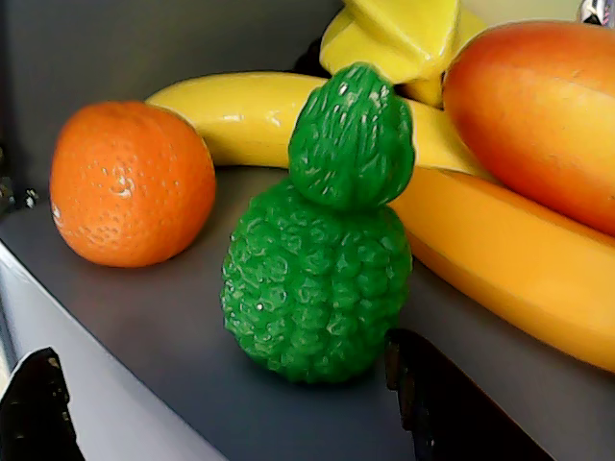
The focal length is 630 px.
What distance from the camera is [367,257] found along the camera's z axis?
121 mm

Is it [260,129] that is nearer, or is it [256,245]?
[256,245]

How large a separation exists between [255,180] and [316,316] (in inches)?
5.01

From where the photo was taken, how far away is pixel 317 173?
0.118 meters

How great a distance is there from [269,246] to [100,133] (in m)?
0.075

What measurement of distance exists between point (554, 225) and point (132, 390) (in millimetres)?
108

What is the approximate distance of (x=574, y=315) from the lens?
0.456ft

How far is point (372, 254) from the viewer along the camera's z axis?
122 mm

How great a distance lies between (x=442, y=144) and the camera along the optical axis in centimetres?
19.9

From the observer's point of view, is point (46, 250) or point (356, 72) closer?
point (356, 72)

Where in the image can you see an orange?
(132, 182)

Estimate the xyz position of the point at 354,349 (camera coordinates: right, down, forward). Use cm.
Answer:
(0.5, 2.5, 12.7)

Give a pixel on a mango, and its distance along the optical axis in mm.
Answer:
(538,115), 150 mm

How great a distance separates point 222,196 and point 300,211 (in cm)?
11.0

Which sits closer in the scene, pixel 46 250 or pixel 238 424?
pixel 238 424

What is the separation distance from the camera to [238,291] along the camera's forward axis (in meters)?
0.129

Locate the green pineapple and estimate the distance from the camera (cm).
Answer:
[318, 270], 11.9 cm

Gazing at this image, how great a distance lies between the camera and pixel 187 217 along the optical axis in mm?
177

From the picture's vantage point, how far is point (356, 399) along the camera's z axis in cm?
13.9

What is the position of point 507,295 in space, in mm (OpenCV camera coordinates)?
(43, 16, 150)
